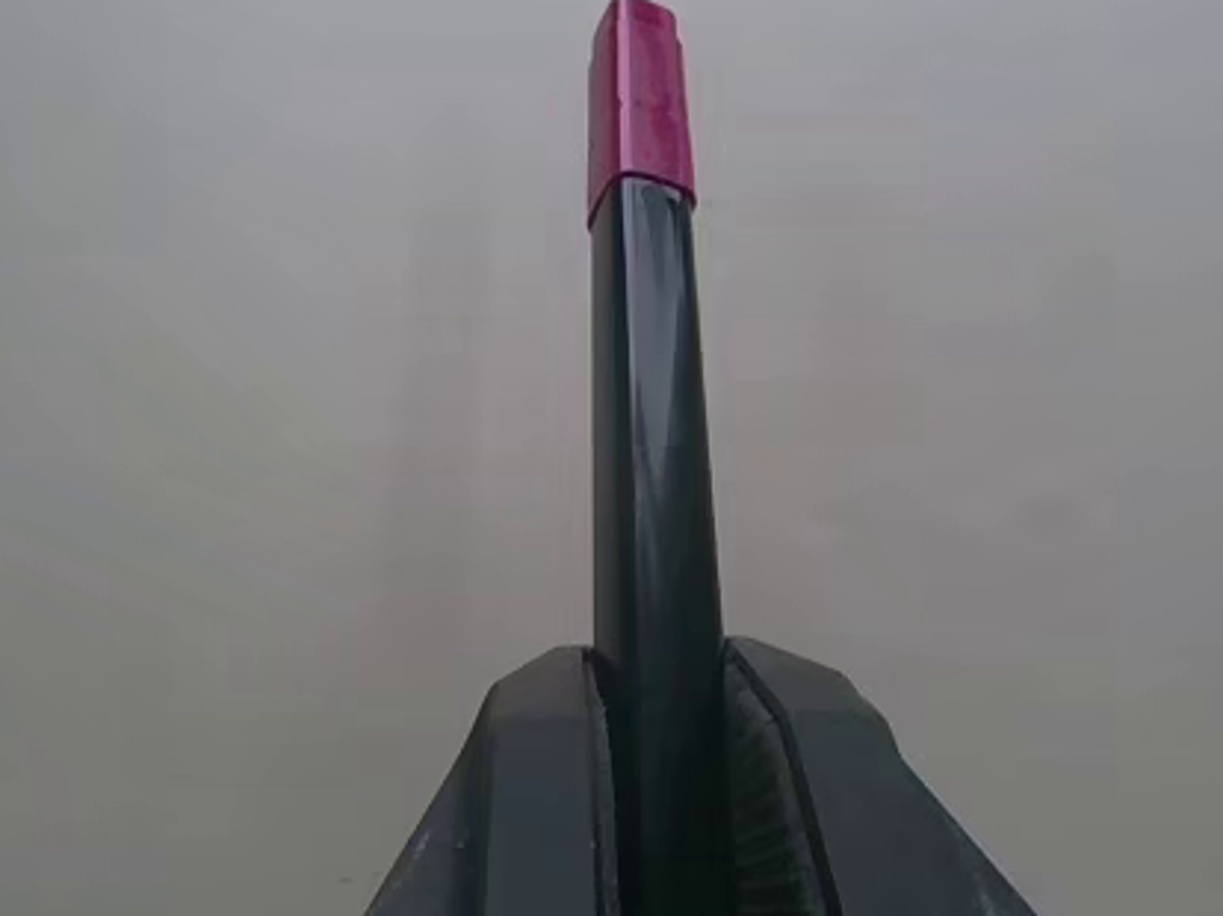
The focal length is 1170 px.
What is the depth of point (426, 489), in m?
0.156
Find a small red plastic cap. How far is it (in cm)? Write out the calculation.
Location: (639, 104)
Edges: (589, 107), (686, 107)
Apparent size = 686 - 589 = 97 px
Actual size: about 1.0 cm
Depth = focal length * actual size / apparent size = 1170 * 1.0 / 97 = 12.1 cm
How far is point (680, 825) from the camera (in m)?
0.085
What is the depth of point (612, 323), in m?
0.106
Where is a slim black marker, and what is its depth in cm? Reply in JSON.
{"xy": [657, 589], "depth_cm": 9.4}
